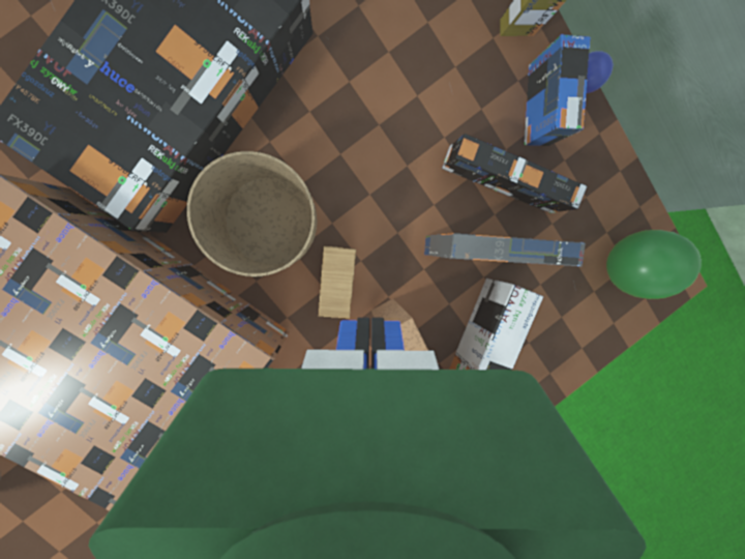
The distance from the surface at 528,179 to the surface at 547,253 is 7.3 centimeters.
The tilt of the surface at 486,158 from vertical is 90°.
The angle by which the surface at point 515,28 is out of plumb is 0°.
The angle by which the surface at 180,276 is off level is 90°.
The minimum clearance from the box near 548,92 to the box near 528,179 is 2.9 centimeters.
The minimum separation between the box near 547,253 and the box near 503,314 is 2.0 centimeters.
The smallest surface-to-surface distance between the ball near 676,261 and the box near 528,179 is 6.5 centimeters.
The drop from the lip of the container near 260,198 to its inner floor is 6.0 centimeters.
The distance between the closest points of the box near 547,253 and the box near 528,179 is 3.6 centimeters.
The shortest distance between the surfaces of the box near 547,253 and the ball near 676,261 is 7.3 centimeters.
